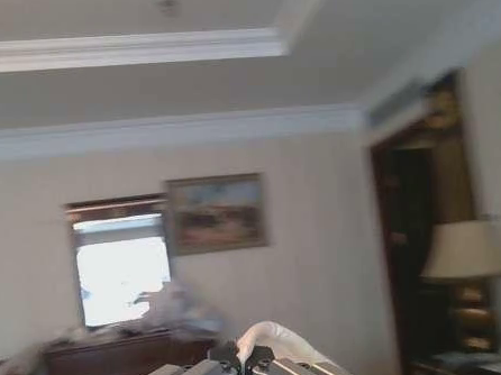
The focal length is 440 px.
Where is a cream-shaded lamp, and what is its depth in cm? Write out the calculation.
Position in the image: (465, 252)
Endpoints: (456, 326), (474, 220)
Apparent size = sqrt((474 - 456)^2 + (326 - 220)^2) = 108 px
Real size: about 62.9 cm
Distance = focal length * real size / apparent size = 440 * 62.9 / 108 = 256.3 cm
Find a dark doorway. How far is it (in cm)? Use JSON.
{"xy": [408, 258], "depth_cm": 362.8}
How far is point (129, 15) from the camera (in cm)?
229.0
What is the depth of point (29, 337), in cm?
329.1
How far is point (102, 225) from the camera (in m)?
3.391
